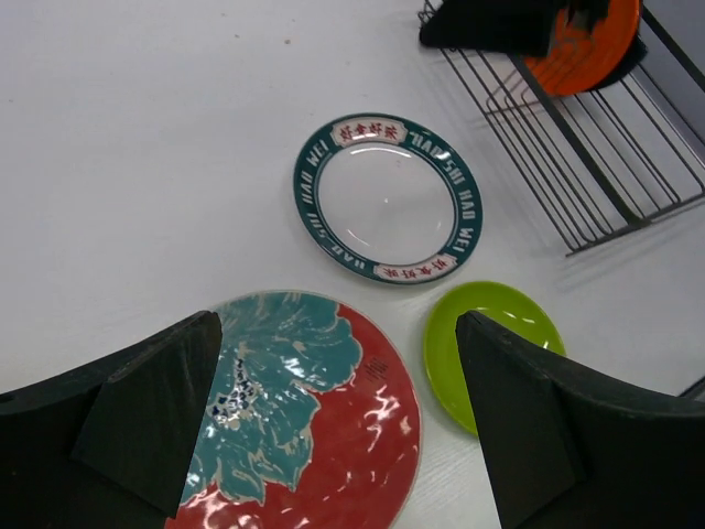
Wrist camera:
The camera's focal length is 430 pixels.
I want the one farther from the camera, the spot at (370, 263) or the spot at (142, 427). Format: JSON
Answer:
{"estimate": "spot at (370, 263)"}
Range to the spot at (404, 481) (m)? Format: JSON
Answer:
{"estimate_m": 0.33}
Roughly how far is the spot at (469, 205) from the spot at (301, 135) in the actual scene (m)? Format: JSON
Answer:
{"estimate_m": 0.19}
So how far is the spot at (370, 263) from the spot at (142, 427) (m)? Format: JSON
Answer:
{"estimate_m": 0.32}
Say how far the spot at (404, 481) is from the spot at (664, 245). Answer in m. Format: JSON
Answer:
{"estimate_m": 0.45}
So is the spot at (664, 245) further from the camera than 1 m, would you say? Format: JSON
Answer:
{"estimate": false}
